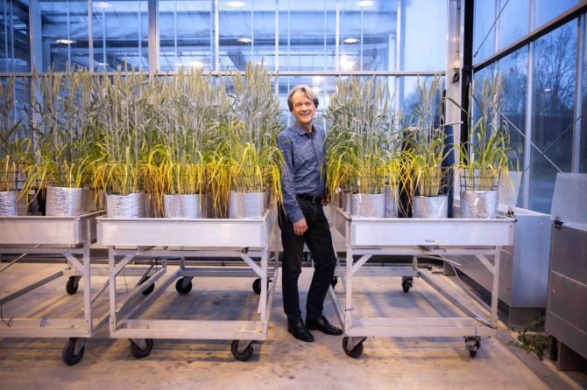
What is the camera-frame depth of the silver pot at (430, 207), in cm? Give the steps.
Opposite edges: (412, 206), (448, 206)
Actual size across the view ≈ 20.1 cm
Size in pixels = 448 - 412 = 36 px
Focal length ≈ 430 px
Distance from the camera = focal length * actual size / size in pixels = 430 * 20.1 / 36 = 240.1 cm
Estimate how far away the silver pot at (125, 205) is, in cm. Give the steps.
Opposite edges: (106, 205), (145, 204)
Actual size across the view ≈ 21.2 cm
Size in pixels = sqrt((145 - 106)^2 + (205 - 204)^2) = 39 px
Distance from the camera = focal length * actual size / size in pixels = 430 * 21.2 / 39 = 233.7 cm
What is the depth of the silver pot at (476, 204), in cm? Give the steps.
Opposite edges: (459, 203), (498, 203)
Actual size across the view ≈ 21.8 cm
Size in pixels = 498 - 459 = 39 px
Distance from the camera = focal length * actual size / size in pixels = 430 * 21.8 / 39 = 240.4 cm
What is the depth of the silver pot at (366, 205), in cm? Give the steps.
Opposite edges: (350, 205), (385, 205)
Actual size across the view ≈ 20.1 cm
Size in pixels = 385 - 350 = 35 px
Distance from the camera = focal length * actual size / size in pixels = 430 * 20.1 / 35 = 246.9 cm
